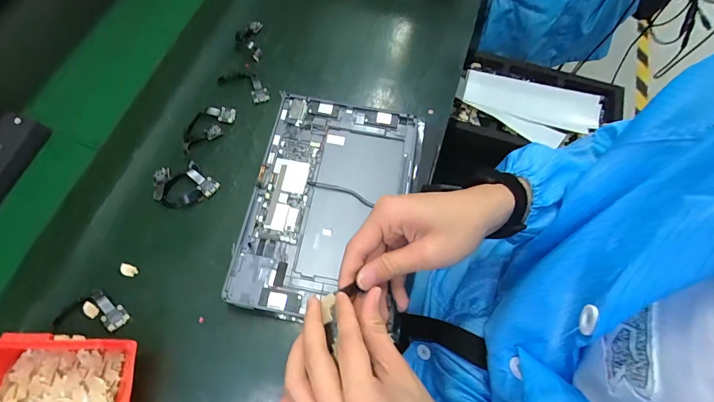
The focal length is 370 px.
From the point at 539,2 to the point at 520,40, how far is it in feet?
0.255

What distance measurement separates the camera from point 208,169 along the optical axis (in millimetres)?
434

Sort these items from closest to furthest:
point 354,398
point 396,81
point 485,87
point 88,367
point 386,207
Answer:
point 354,398 → point 386,207 → point 88,367 → point 396,81 → point 485,87

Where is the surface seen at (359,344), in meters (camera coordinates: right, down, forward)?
(0.001, 0.100, 0.253)

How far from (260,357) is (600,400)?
28.2cm

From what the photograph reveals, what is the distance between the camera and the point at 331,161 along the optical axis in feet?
1.386

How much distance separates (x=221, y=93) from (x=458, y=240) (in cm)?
36.1

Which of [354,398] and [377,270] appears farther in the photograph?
[377,270]

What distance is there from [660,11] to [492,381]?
82.7cm

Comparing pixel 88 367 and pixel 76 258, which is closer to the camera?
pixel 88 367

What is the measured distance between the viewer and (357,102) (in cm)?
48.3

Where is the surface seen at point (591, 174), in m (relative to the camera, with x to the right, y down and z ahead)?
(0.188, -0.021, 0.305)

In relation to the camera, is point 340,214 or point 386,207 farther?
point 340,214

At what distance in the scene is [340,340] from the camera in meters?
0.256

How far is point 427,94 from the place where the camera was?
49.1 centimetres

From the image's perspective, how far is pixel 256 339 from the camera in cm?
35.9

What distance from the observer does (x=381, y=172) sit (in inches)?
16.53

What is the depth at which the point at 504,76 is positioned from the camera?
30.15 inches

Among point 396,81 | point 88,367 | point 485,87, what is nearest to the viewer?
point 88,367

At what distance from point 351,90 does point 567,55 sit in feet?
1.899

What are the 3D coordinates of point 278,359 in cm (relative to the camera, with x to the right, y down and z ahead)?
(-7.7, 15.5, 35.3)

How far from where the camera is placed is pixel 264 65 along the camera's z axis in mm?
503

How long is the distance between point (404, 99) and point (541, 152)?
192 mm
